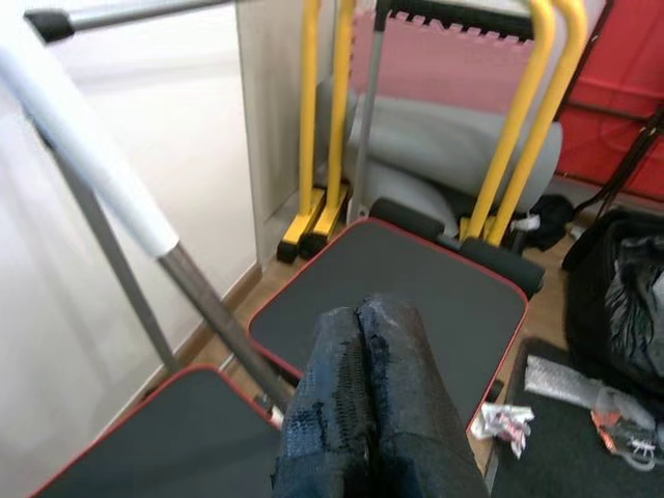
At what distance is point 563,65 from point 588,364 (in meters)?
0.682

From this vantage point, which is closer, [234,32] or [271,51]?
[234,32]

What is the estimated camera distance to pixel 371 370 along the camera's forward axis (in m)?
0.074

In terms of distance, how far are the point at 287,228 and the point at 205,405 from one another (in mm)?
917

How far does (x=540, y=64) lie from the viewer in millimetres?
882

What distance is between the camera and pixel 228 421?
1.392 feet

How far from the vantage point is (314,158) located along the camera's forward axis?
129.0 centimetres

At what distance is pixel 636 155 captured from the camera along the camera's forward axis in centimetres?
114.0

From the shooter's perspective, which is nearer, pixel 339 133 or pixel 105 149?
pixel 105 149

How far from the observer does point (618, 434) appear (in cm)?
89.4

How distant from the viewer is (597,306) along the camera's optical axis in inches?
36.97

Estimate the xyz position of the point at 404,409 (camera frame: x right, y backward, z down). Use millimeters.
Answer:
(10, -64, 25)

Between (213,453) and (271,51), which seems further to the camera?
(271,51)

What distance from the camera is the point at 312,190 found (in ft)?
4.396

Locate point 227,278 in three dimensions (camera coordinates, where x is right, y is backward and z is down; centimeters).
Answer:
(-27.1, -104.2, 8.3)

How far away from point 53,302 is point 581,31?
1.077 m

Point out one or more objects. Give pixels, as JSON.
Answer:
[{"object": "shaft", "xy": [213, 316]}]

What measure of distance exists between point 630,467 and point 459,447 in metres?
1.078
